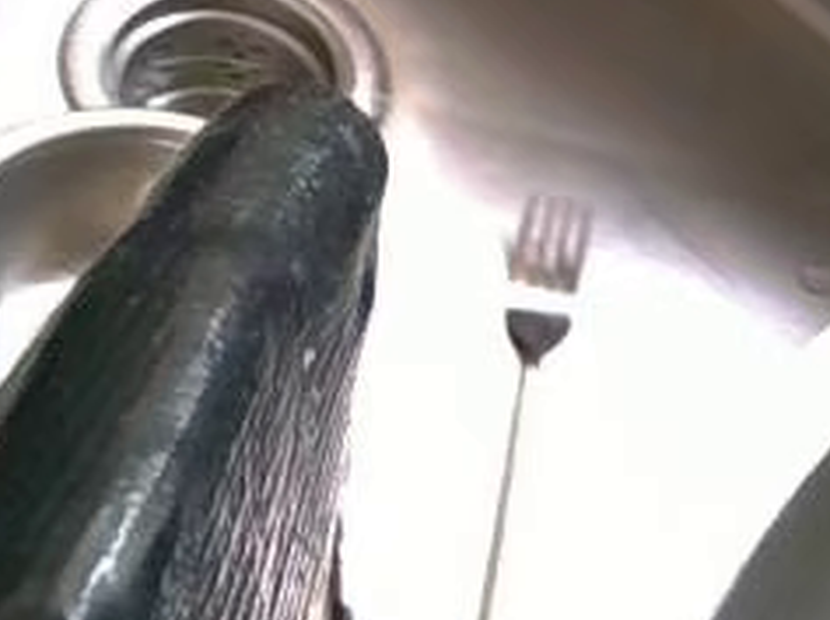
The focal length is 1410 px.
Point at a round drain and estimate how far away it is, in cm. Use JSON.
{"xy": [190, 33], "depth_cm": 48.2}
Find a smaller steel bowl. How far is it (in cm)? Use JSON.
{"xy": [1, 229], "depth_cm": 38.6}
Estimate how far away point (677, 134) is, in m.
0.507
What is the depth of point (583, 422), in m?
0.420
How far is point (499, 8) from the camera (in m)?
0.524
